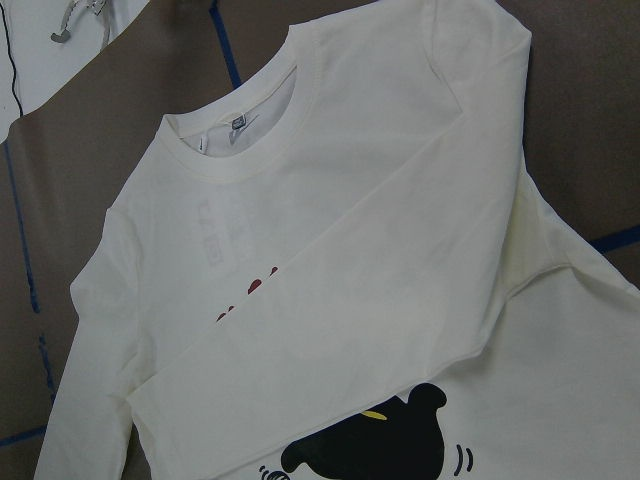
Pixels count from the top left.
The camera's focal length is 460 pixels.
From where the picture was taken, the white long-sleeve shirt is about 15.0 in away.
